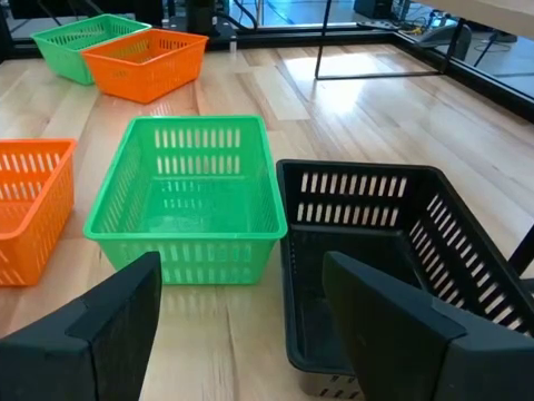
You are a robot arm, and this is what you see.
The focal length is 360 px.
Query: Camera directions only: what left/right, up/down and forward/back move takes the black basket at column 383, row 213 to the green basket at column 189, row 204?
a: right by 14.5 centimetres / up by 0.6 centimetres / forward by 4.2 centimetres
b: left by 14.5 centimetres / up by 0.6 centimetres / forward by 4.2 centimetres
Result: b
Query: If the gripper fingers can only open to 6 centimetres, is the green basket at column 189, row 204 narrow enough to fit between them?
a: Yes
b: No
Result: b
